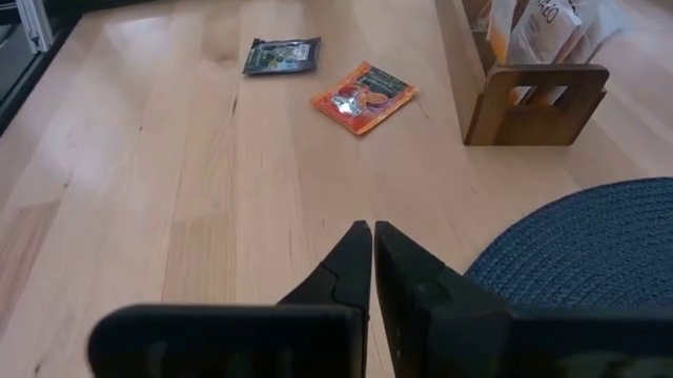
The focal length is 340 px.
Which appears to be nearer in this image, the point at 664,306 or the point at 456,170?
the point at 664,306

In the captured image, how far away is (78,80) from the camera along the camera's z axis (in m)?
0.373

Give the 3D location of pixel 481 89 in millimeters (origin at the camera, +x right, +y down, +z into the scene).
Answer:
(98, -65, 227)

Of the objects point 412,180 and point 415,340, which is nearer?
point 415,340

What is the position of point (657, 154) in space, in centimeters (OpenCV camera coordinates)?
(23.0, -2.3, 24.0)

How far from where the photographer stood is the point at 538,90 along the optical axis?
220 mm

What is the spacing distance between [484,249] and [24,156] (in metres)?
0.383

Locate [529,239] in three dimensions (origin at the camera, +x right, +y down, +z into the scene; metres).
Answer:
(0.119, 0.032, 0.207)

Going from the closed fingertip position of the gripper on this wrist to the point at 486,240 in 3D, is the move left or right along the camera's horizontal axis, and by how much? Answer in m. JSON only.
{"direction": "right", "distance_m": 0.084}

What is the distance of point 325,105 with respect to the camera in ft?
0.991

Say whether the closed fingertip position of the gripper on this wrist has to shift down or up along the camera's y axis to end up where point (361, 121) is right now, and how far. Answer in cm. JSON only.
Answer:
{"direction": "up", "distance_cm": 7.4}

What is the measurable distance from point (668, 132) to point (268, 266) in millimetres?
306

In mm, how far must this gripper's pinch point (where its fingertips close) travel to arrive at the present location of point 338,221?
121

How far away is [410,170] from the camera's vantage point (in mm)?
252

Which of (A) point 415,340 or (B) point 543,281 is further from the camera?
(B) point 543,281

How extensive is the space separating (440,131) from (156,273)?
0.229 meters

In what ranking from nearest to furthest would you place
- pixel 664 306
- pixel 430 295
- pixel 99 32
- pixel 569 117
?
1. pixel 430 295
2. pixel 664 306
3. pixel 569 117
4. pixel 99 32

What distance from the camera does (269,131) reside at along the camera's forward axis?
29.1cm

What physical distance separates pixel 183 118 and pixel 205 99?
3.0 cm

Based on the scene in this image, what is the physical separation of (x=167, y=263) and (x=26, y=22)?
427 mm

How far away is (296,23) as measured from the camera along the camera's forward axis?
408mm

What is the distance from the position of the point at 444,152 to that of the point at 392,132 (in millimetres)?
44

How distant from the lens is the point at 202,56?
381 millimetres

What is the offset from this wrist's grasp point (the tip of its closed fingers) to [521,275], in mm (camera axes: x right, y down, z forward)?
(96, 32, 85)

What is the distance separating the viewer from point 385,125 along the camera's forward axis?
28.4cm

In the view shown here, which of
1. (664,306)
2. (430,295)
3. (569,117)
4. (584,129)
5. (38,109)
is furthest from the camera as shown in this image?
(38,109)

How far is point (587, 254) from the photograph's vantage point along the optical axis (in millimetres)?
197
